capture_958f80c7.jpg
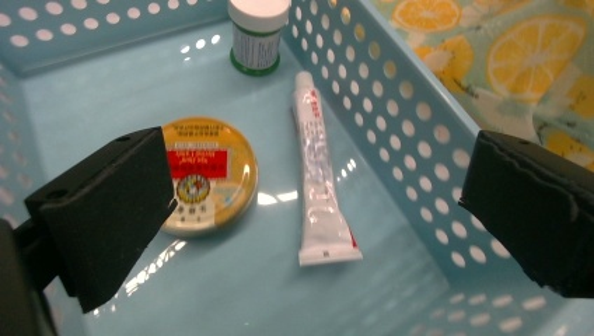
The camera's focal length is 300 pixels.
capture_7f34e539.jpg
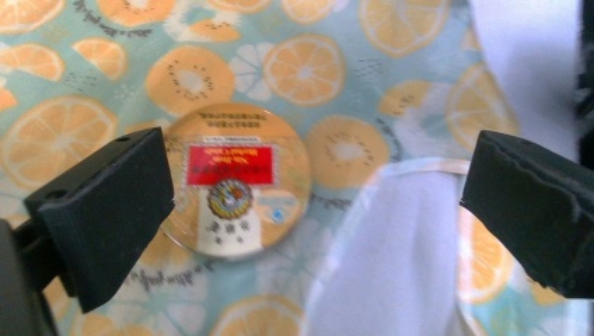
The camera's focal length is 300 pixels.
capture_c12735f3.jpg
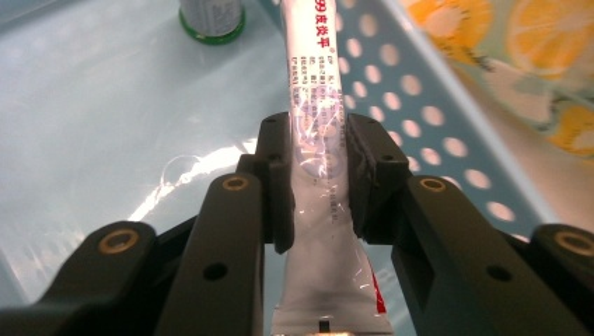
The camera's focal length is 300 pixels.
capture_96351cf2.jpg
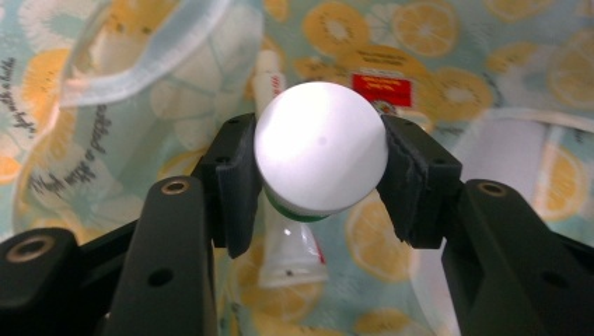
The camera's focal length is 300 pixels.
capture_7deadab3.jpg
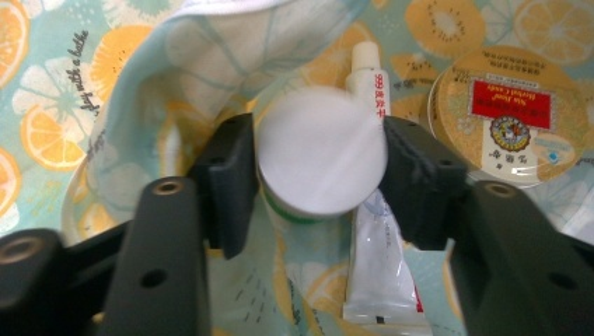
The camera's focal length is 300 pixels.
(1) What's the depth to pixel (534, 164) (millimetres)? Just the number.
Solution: 135
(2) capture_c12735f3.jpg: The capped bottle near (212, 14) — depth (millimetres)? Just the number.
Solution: 161
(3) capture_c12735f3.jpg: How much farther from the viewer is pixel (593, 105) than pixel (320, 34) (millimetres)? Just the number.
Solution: 49
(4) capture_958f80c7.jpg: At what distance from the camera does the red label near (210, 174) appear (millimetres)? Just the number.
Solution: 171
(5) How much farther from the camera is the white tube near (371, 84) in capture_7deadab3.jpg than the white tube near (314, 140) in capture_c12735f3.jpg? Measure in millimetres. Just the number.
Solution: 50
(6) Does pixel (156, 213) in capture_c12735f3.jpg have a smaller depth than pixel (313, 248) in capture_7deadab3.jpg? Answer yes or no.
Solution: No
